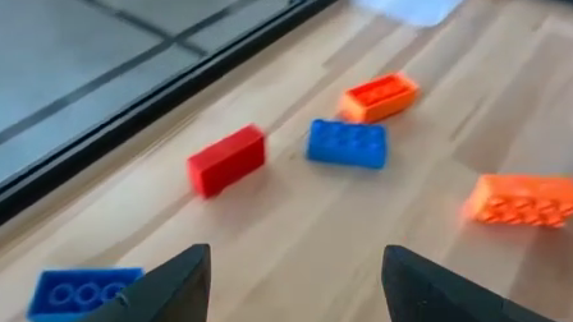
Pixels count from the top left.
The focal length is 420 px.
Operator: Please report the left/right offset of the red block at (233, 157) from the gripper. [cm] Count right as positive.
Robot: -3.7
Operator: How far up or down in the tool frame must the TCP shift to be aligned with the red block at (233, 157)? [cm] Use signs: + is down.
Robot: 2.7
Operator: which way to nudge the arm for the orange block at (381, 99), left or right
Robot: right
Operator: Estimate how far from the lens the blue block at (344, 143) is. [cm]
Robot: 34.0
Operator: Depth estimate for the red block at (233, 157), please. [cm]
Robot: 32.1
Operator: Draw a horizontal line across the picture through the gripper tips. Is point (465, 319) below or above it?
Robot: below
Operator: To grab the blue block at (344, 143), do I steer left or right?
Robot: right
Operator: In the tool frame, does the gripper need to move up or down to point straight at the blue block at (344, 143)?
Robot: down
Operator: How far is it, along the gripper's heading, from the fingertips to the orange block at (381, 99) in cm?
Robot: 28.8
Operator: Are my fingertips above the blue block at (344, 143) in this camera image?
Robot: no
